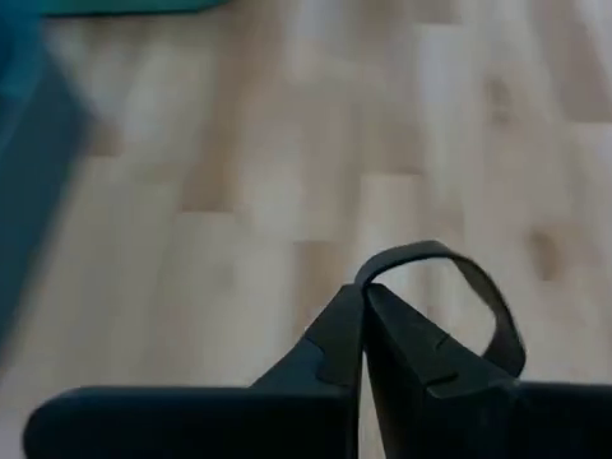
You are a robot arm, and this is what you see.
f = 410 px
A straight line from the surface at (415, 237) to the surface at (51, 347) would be 9 in long.
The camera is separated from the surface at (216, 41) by 13 in.
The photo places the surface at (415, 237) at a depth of 10 in.
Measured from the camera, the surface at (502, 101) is 11 in away.
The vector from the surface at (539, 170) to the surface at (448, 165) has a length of 2 in.
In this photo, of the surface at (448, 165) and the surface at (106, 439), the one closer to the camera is the surface at (106, 439).
